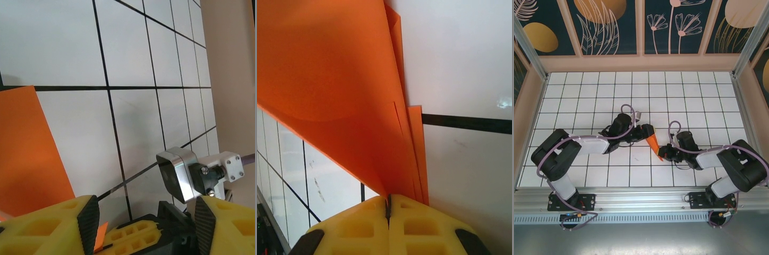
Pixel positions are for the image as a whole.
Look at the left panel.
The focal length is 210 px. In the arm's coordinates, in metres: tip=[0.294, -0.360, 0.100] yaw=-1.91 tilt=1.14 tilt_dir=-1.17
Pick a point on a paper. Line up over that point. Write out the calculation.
Paper: at (18, 154)
Spot straight below the gripper: (38, 193)
Gap right in the picture ≈ -0.017 m
Gap up in the picture ≈ 0.025 m
Picture right, in the arm's axes = (cos(yaw), sin(yaw)) = (cos(-1.91), sin(-1.91)) = (-0.333, -0.943)
Picture up, in the arm's axes = (-sin(yaw), cos(yaw)) = (0.943, -0.333)
Move = gap right · picture right + gap up · picture up = -0.017 · (-0.333, -0.943) + 0.025 · (0.943, -0.333) = (0.029, 0.008) m
Goal = tip + move = (0.294, -0.360) + (0.029, 0.008) = (0.323, -0.352) m
Length of the move = √(0.029² + 0.008²) = 0.030 m
Lined up to begin with (within 0.02 m)? 0.030 ≥ 0.02, so no
